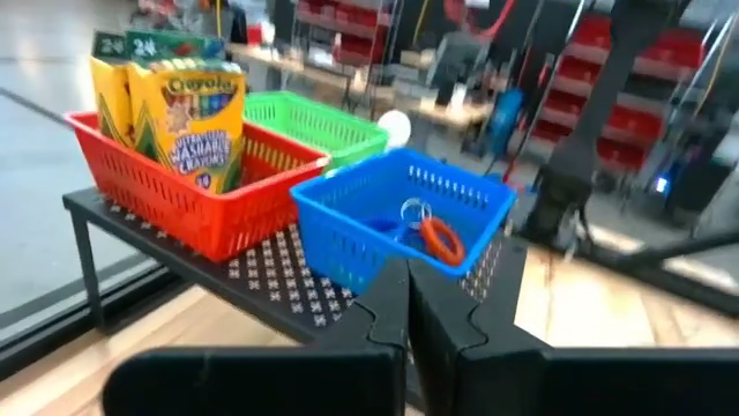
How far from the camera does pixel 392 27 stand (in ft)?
13.43

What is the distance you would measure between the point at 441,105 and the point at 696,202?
9.242ft

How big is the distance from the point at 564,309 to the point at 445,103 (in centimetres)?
163.8

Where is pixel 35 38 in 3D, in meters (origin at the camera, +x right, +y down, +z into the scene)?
(-3.613, -1.848, 3.971)

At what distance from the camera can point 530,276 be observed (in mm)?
566

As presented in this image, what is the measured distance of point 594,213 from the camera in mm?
3187

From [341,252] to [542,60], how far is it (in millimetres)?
4034

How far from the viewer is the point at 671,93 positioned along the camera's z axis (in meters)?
3.37

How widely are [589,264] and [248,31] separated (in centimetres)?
250.2

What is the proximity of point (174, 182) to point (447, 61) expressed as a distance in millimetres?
2894

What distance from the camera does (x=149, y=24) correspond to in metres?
2.80

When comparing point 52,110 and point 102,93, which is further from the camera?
point 52,110

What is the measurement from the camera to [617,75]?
562 mm

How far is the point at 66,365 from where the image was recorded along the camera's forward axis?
0.30m

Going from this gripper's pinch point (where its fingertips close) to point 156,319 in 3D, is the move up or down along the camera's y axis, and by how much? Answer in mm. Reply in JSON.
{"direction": "down", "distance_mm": 85}

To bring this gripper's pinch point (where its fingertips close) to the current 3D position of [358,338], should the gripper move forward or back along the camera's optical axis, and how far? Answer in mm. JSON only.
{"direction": "back", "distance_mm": 48}

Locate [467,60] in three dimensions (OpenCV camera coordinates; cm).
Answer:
(66.4, -105.9, 261.8)

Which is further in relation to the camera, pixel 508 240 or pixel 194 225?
pixel 508 240

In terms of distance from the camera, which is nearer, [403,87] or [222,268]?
[222,268]

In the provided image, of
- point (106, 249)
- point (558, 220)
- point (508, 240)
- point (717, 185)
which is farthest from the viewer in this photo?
point (717, 185)

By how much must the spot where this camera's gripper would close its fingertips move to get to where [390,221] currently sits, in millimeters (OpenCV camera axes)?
(4, -11, 183)

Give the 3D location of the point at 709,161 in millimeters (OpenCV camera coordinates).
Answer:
(2850, -424, 3128)

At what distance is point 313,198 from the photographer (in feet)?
0.80

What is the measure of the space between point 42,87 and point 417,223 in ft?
13.71

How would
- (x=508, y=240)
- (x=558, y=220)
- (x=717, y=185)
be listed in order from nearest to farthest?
(x=508, y=240) → (x=558, y=220) → (x=717, y=185)

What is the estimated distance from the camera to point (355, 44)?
431.5 cm

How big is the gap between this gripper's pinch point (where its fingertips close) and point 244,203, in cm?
14.1
